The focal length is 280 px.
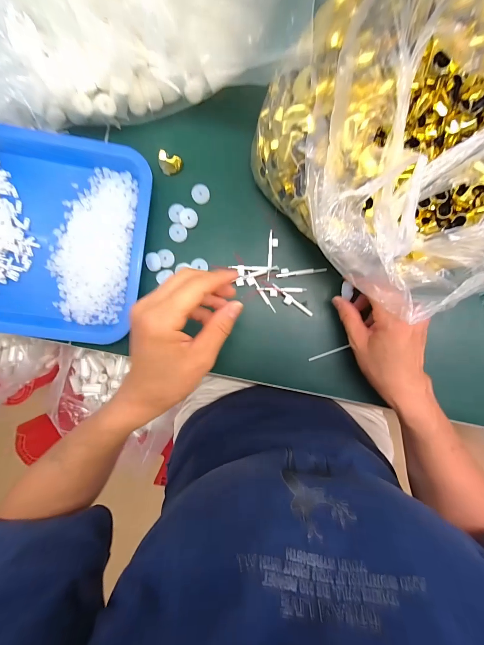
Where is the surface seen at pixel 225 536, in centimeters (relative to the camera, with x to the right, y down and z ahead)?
(-1.2, 15.2, 20.2)

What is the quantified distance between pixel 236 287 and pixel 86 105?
0.257 metres

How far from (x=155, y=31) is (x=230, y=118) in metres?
0.105

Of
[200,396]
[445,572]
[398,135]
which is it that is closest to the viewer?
[445,572]

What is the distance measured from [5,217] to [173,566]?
38.6 centimetres

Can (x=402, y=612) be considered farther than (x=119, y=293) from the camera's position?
No

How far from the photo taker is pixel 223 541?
0.655 ft

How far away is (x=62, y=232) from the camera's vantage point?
33.8 cm

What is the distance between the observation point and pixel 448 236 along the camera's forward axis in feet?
0.765

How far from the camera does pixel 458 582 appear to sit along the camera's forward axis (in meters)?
0.176

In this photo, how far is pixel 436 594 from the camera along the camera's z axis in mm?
170

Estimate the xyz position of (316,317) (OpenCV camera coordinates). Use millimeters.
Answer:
(89, -6, 340)

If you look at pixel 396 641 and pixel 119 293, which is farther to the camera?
pixel 119 293

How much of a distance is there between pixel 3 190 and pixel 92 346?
205mm

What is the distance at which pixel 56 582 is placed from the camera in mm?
195

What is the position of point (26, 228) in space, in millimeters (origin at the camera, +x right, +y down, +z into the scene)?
(-254, -111, 337)

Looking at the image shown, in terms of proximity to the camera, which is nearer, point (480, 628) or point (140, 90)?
point (480, 628)

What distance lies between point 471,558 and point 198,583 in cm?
18.2

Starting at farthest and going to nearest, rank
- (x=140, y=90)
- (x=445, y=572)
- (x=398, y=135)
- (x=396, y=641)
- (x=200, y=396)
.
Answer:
1. (x=200, y=396)
2. (x=140, y=90)
3. (x=398, y=135)
4. (x=445, y=572)
5. (x=396, y=641)

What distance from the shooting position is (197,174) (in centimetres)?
35.0

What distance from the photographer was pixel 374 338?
27.7 cm

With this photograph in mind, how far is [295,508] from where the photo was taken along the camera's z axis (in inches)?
8.24

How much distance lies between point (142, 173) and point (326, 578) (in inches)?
15.54
